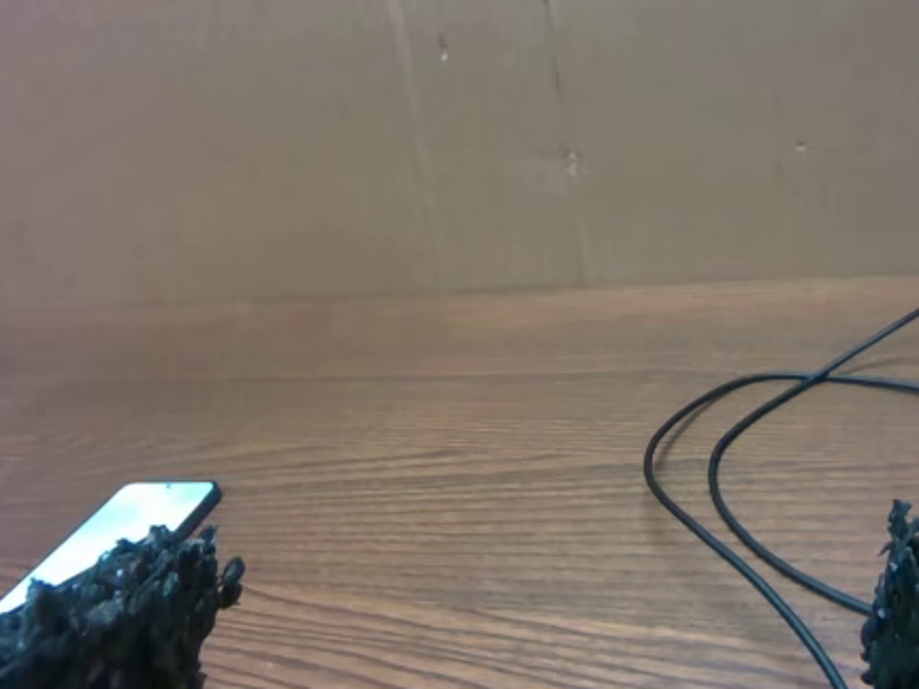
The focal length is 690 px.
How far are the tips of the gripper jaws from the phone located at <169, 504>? 415 millimetres.
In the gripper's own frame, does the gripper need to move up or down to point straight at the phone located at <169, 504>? Down.
